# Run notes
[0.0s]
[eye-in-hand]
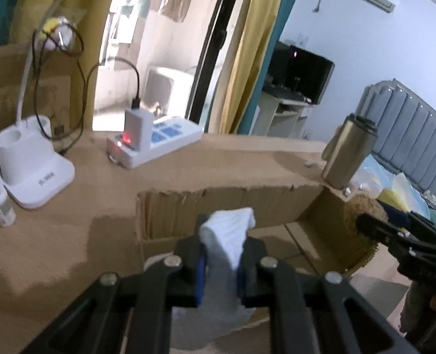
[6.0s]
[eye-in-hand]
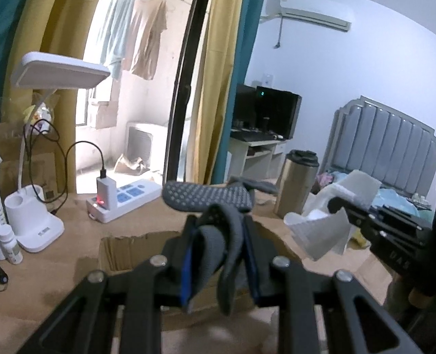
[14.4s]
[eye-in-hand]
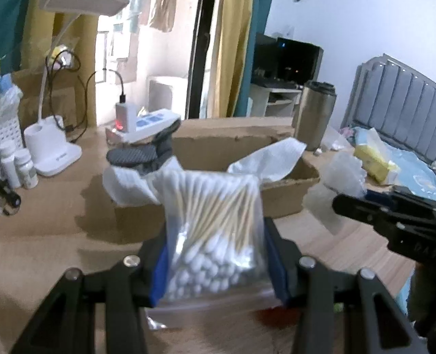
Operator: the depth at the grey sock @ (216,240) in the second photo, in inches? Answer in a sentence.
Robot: The grey sock @ (216,240) in the second photo sits about 3.8 in away.
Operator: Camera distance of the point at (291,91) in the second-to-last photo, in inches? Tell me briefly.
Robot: Around 78.2 in.
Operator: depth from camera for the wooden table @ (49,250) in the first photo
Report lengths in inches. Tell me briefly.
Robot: 6.1 in or so.
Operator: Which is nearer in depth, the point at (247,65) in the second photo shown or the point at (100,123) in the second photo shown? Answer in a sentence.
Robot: That's the point at (247,65) in the second photo shown.
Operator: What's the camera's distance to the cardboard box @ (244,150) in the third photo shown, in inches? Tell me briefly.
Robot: About 13.4 in from the camera.
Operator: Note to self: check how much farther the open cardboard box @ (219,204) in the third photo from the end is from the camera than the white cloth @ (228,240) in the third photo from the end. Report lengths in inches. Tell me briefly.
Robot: About 4.6 in.
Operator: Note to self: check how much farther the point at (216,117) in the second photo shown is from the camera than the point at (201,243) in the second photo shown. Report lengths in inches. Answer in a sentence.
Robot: My estimate is 40.8 in.
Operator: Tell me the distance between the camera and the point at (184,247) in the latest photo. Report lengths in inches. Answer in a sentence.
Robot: I'd estimate 3.7 in.
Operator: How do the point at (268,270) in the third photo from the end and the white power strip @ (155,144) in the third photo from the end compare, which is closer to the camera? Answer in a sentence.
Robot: The point at (268,270) in the third photo from the end is the nearer one.
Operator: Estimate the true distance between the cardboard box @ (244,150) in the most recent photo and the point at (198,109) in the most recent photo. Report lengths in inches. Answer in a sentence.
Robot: It's about 45.8 in.
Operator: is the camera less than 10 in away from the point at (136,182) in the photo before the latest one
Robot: No
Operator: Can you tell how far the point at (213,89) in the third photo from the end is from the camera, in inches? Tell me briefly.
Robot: 48.8 in from the camera.
